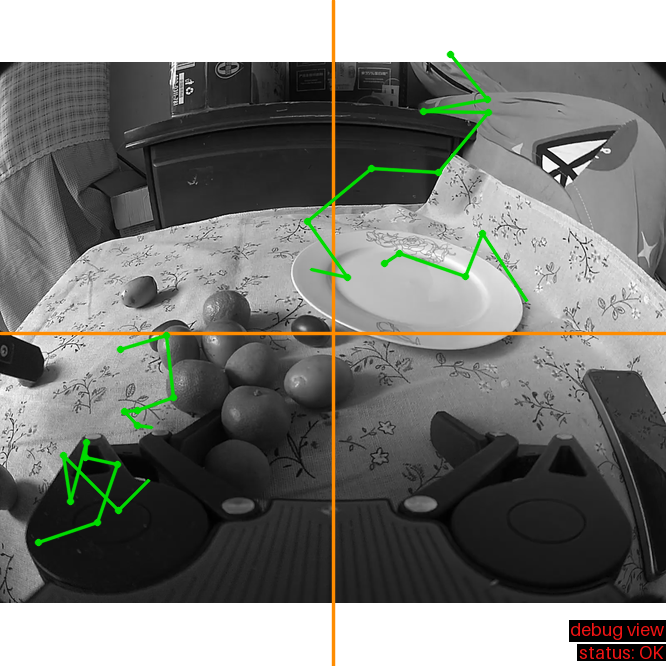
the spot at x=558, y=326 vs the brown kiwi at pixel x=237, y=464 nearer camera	the brown kiwi at pixel x=237, y=464
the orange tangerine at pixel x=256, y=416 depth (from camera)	0.128 metres
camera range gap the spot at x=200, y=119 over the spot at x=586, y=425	0.146 metres
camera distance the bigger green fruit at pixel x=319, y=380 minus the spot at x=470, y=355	-0.047 metres
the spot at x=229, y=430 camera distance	0.127 metres
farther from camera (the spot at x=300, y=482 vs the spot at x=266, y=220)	the spot at x=266, y=220
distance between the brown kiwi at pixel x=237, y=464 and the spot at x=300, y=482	0.039 metres
